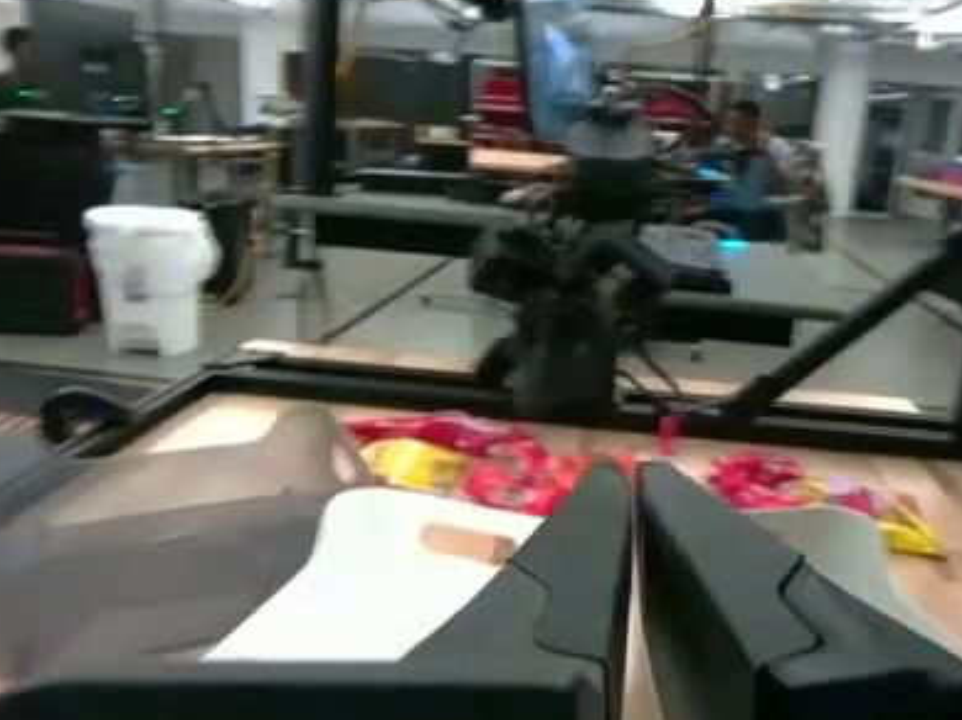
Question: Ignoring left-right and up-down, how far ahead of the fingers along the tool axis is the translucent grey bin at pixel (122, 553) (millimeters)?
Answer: 223 millimeters

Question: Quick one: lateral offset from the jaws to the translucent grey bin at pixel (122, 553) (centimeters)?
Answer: 21.8 centimeters left

